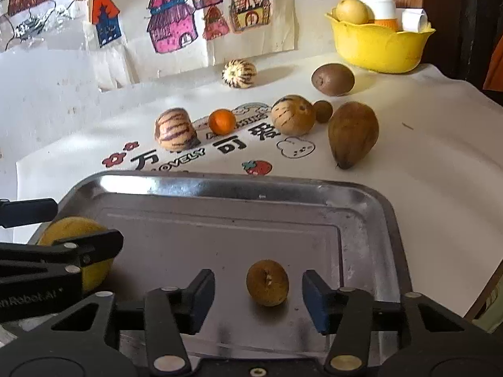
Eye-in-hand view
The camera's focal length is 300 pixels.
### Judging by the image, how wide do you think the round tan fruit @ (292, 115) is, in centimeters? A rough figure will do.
5 cm

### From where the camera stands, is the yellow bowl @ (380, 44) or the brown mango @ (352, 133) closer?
the brown mango

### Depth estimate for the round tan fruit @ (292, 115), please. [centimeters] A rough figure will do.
31 cm

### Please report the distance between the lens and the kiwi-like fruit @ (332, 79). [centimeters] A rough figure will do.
39 cm

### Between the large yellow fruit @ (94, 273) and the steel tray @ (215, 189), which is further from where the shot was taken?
the steel tray

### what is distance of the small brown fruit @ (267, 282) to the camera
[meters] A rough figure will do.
0.17 m

